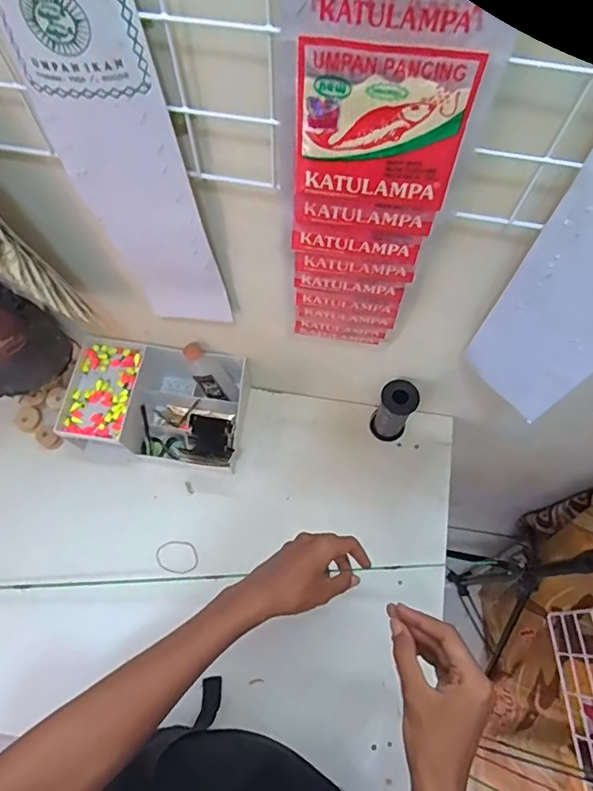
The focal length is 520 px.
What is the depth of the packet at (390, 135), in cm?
31.0
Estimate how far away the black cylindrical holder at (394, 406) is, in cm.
71.5
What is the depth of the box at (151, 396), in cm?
73.3
